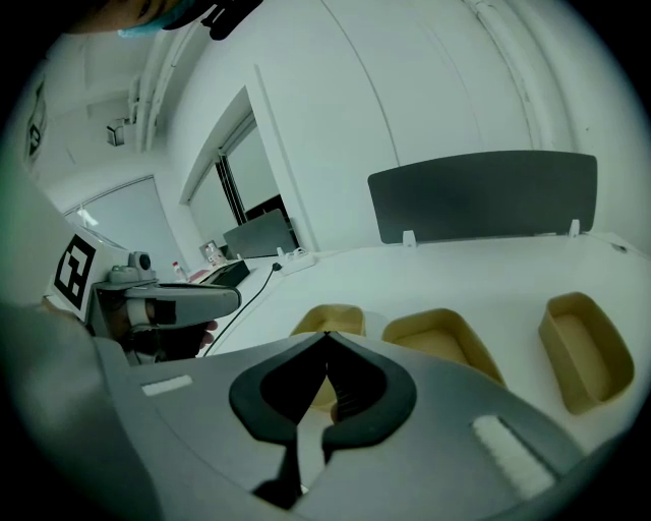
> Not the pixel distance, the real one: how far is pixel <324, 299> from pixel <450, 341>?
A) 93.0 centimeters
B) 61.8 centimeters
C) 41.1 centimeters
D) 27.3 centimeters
D
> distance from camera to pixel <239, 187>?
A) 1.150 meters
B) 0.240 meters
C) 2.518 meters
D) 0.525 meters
A
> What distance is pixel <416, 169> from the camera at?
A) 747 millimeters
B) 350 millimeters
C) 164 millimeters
B
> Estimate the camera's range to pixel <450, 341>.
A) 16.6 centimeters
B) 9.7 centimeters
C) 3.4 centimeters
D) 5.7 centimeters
A
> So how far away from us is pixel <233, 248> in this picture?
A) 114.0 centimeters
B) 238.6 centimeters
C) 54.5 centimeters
A
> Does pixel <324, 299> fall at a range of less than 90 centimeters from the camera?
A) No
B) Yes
B
